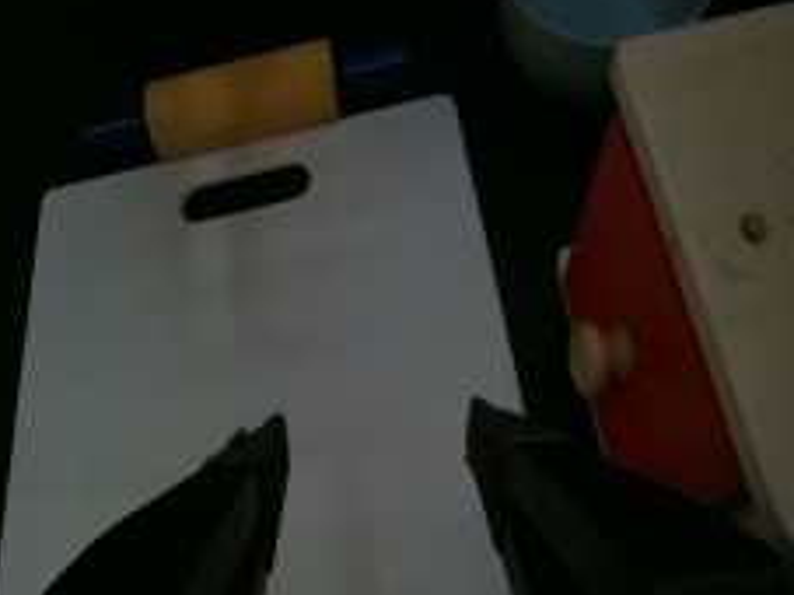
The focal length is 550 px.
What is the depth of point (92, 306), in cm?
31.5
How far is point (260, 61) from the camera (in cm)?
31.6
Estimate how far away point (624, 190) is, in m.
0.205
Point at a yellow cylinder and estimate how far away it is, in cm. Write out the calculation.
Position in the image: (288, 89)
Endpoints: (147, 124), (334, 77)
Apparent size = √((334 − 147)² + (124 − 77)²) = 193 px
Physical size ≈ 11.0 cm
Distance from the camera = focal length × physical size ÷ apparent size = 550 × 11.0 ÷ 193 = 31.3 cm
